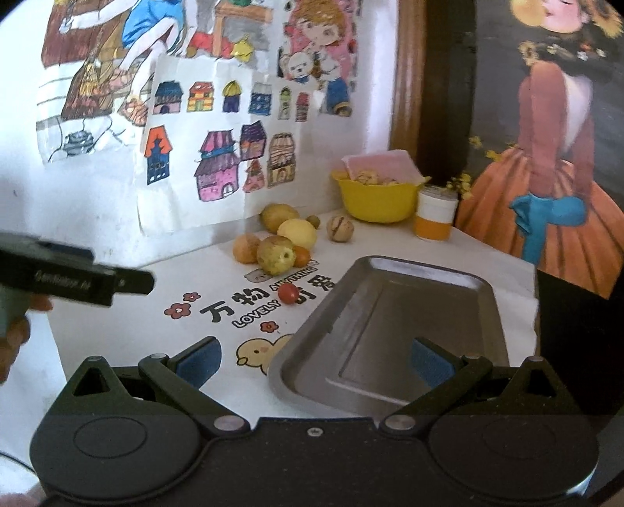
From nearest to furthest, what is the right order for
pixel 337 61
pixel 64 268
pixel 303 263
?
pixel 64 268, pixel 303 263, pixel 337 61

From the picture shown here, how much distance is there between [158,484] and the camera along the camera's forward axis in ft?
0.11

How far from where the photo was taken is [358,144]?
70.4 centimetres

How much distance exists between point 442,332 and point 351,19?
69.0 cm

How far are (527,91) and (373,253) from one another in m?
0.70

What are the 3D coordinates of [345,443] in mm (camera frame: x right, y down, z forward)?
(6, 34, 50)

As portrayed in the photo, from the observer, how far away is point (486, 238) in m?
0.80

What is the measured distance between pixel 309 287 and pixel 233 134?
26.2 cm

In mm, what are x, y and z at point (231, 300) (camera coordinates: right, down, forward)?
(-98, 37, 327)

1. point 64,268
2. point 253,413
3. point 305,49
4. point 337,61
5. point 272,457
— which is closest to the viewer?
point 272,457

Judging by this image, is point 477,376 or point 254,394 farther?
point 254,394

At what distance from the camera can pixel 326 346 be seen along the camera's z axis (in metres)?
0.27

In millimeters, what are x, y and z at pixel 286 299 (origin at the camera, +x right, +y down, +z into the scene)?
(-33, 34, 329)

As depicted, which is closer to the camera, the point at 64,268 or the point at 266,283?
the point at 64,268

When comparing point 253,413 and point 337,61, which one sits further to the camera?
point 337,61

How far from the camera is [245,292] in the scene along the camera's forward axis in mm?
346

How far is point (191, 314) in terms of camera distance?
29.5cm

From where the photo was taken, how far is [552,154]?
567mm

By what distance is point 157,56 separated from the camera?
0.27 meters

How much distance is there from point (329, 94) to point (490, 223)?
60.0 cm

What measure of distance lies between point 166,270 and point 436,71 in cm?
81.9

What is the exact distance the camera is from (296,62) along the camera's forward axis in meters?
0.45

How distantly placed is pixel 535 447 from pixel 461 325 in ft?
0.97
